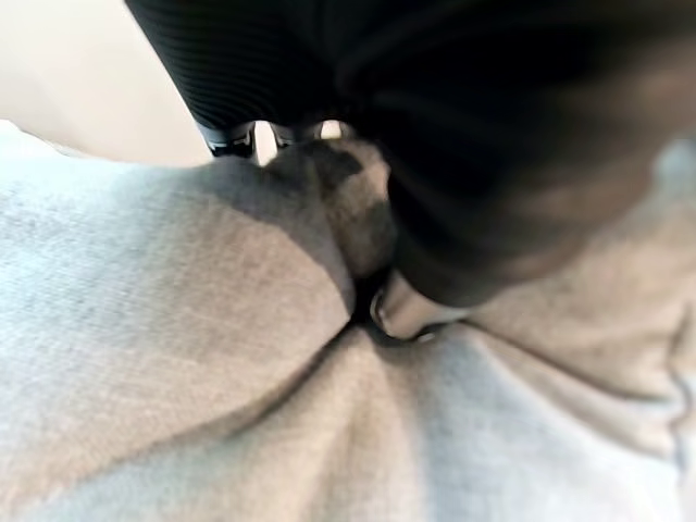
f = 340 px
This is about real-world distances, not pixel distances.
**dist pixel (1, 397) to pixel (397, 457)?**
Taking depth into account, pixel (1, 397) and pixel (397, 457) are 9.2cm apart.

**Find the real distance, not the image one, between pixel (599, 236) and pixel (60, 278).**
From pixel (599, 236) to pixel (60, 278) it is 13.1cm.

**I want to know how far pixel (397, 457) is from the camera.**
In camera coordinates, pixel (397, 457) has a depth of 8.9cm.

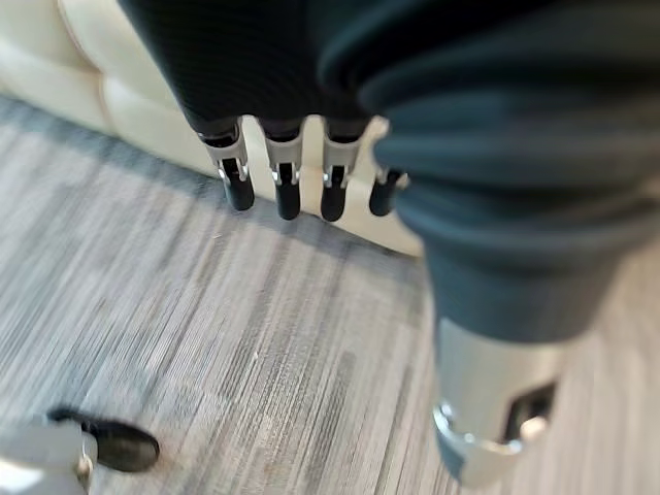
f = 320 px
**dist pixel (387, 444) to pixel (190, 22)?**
Taking depth into account, pixel (387, 444) and pixel (190, 22) are 65.7cm apart.

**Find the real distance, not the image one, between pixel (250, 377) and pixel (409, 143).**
From pixel (250, 377) to pixel (409, 143) it is 58.3cm.

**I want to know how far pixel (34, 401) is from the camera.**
In camera coordinates, pixel (34, 401) has a depth of 51.5cm.

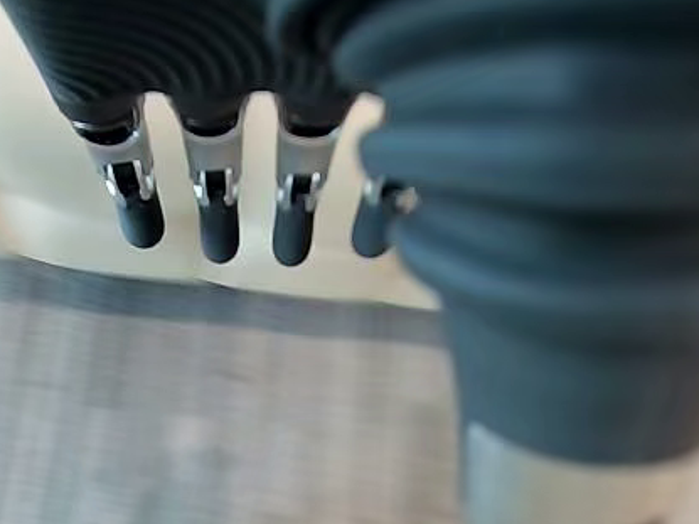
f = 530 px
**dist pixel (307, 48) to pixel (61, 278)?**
Taking depth into account, pixel (307, 48) and pixel (61, 278) are 63.0cm apart.

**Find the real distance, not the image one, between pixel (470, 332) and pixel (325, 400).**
From pixel (470, 332) to pixel (325, 400) it is 57.5cm.

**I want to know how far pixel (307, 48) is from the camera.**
In camera coordinates, pixel (307, 48) has a depth of 6.9cm.

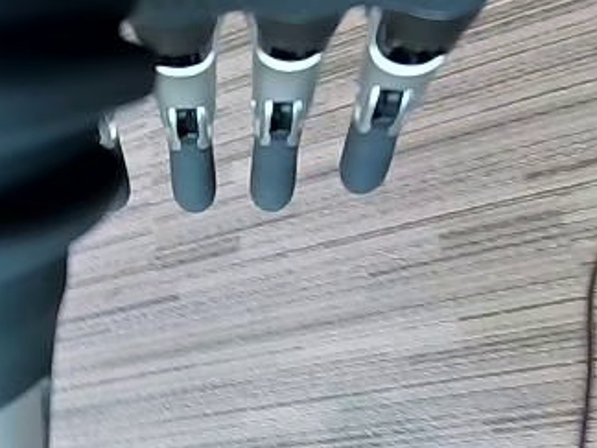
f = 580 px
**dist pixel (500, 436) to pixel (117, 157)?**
Taking depth into account, pixel (500, 436) and pixel (117, 157) are 59.5cm apart.

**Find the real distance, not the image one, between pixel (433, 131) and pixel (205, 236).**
From pixel (433, 131) to pixel (205, 236) it is 27.6cm.

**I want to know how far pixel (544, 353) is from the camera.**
In camera coordinates, pixel (544, 353) has a depth of 60.7cm.

